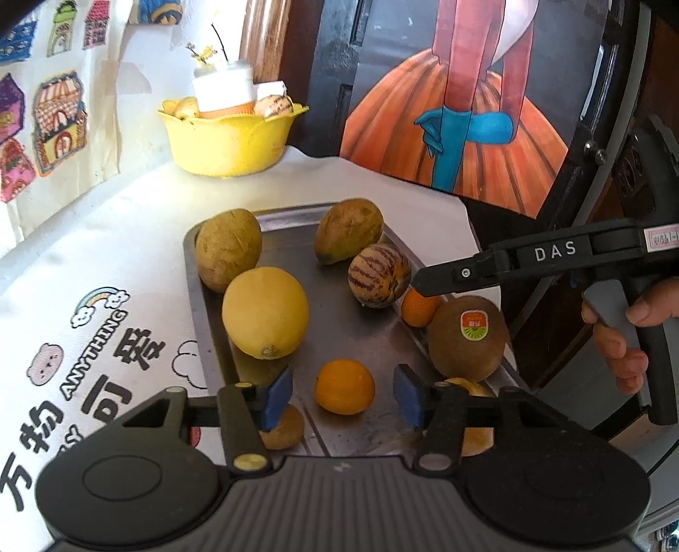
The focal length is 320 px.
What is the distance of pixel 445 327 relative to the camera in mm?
203

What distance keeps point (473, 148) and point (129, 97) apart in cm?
74.2

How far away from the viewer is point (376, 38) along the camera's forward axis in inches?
20.71

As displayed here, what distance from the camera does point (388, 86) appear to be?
23.89 inches

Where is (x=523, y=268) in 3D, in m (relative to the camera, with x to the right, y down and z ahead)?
(0.088, -0.012, 0.135)

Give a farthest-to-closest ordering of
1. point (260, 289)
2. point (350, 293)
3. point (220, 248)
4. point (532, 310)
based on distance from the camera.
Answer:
point (532, 310), point (350, 293), point (220, 248), point (260, 289)

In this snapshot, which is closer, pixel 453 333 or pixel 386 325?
pixel 453 333

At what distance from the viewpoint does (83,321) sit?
0.19 meters

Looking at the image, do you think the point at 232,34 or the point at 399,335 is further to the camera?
the point at 232,34

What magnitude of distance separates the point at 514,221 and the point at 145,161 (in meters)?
0.91

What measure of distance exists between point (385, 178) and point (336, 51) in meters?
0.37

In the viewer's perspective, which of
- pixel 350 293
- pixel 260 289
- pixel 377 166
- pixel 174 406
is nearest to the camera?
pixel 174 406

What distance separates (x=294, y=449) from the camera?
0.17 meters

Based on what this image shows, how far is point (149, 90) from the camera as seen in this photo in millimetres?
317

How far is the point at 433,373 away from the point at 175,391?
183 mm

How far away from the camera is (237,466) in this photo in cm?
5.7

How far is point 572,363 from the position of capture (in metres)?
0.67

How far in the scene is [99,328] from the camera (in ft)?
0.62

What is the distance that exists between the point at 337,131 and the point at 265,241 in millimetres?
525

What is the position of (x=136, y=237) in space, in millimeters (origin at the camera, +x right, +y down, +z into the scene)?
(-215, -59, 276)

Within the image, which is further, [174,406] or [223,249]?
[223,249]

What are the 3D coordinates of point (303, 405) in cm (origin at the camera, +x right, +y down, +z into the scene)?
(-2.4, 7.0, 18.7)

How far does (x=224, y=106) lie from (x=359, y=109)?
418 mm
